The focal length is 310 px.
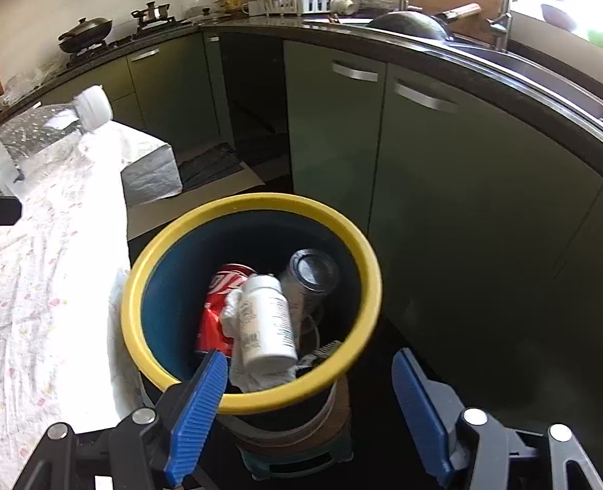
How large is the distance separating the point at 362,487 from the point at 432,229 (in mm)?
601

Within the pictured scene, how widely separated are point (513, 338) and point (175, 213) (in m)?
1.306

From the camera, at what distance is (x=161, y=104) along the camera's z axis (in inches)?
53.11

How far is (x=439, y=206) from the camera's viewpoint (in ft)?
1.621

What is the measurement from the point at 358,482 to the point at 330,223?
643 mm

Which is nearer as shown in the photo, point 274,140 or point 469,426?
point 469,426

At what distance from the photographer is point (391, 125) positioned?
514mm

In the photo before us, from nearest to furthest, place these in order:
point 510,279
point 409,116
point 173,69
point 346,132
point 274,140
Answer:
1. point 510,279
2. point 409,116
3. point 346,132
4. point 274,140
5. point 173,69

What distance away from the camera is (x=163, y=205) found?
135.3cm

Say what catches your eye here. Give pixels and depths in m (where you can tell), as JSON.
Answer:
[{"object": "red can", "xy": [218, 300]}, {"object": "white pill bottle", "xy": [266, 325], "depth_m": 0.239}]

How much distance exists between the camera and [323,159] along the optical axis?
78.1cm

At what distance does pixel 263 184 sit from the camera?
1393 mm

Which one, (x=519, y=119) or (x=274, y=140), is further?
(x=274, y=140)

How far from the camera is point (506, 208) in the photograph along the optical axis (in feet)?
1.207

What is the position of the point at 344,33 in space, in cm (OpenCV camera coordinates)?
(7.7, -40.3, 49.4)

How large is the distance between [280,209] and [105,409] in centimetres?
24.3

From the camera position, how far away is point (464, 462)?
0.054 metres

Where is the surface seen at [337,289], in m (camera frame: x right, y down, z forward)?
(0.035, 0.044, 0.307)
